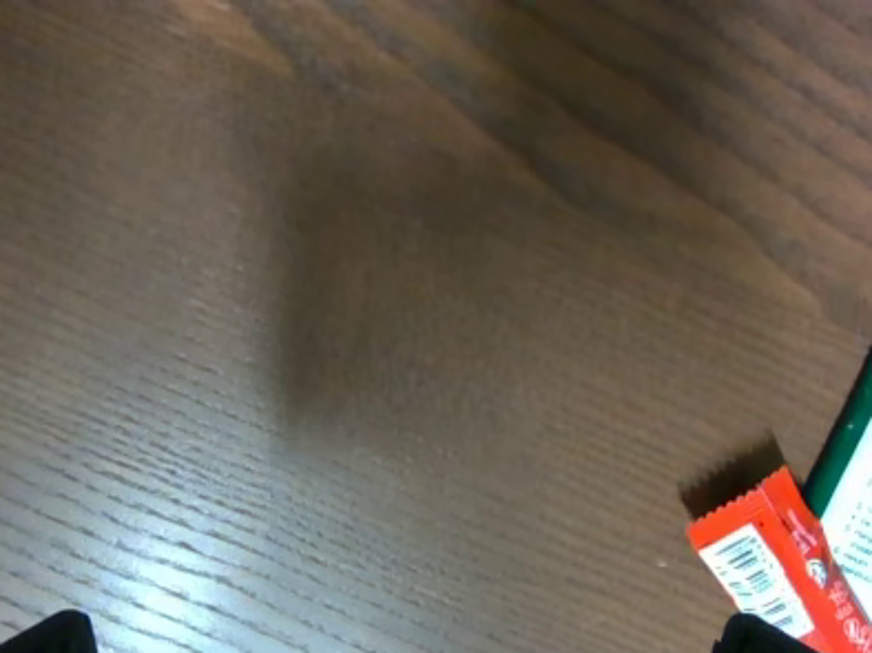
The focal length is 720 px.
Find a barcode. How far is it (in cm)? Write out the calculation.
Position in the image: (740, 561)
Endpoints: (738, 604), (783, 572)
Size in pixels = sqrt((783 - 738)^2 + (604 - 572)^2) = 55 px
True size: about 1.5 cm
Depth = focal length * true size / size in pixels = 720 * 1.5 / 55 = 19.6 cm
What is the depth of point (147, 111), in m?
0.19
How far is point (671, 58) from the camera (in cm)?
19.3
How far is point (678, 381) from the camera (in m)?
0.20
